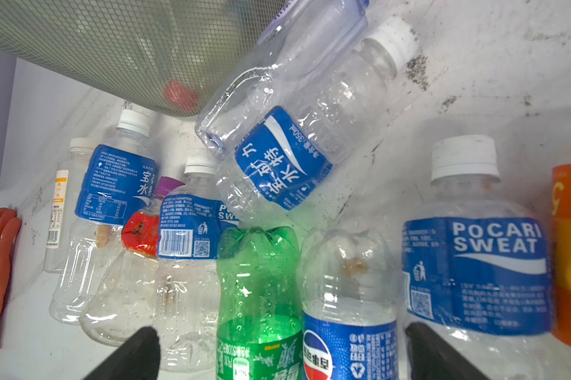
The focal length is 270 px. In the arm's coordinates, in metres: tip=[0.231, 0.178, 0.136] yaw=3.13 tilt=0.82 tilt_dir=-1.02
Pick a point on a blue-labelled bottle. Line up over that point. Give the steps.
Blue-labelled bottle: at (350, 346)
Going straight down, the gripper lands at: (332, 302)
Offset right in the image ≈ 0.008 m
Offset up in the image ≈ -0.021 m
Image right, in the arm's axes = (cos(yaw), sin(yaw)) = (cos(3.13), sin(3.13)) = (-1.000, 0.012)
Image up, in the arm's axes = (-sin(yaw), cos(yaw)) = (-0.012, -1.000)
Move = offset right × image right + offset up × image up = 0.008 × (-1.000, 0.012) + (-0.021) × (-0.012, -1.000) = (-0.008, 0.021) m
Goal = tip + move = (0.231, 0.178) + (-0.008, 0.021) = (0.223, 0.199) m
Length of the move = √((-0.008)² + 0.021²) = 0.022 m
Lined up before the move (within 0.02 m)? 0.022 ≥ 0.02, so no
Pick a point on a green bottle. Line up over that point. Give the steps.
Green bottle: at (257, 305)
Going straight down, the gripper lands at: (332, 302)
Offset right in the image ≈ -0.052 m
Offset up in the image ≈ -0.008 m
Image right, in the arm's axes = (cos(yaw), sin(yaw)) = (cos(3.13), sin(3.13)) = (-1.000, 0.012)
Image up, in the arm's axes = (-sin(yaw), cos(yaw)) = (-0.012, -1.000)
Move = offset right × image right + offset up × image up = -0.052 × (-1.000, 0.012) + (-0.008) × (-0.012, -1.000) = (0.052, 0.007) m
Goal = tip + move = (0.231, 0.178) + (0.052, 0.007) = (0.283, 0.185) m
Length of the move = √(0.052² + 0.007²) = 0.052 m
Lined up before the move (within 0.02 m)? 0.052 ≥ 0.02, so no
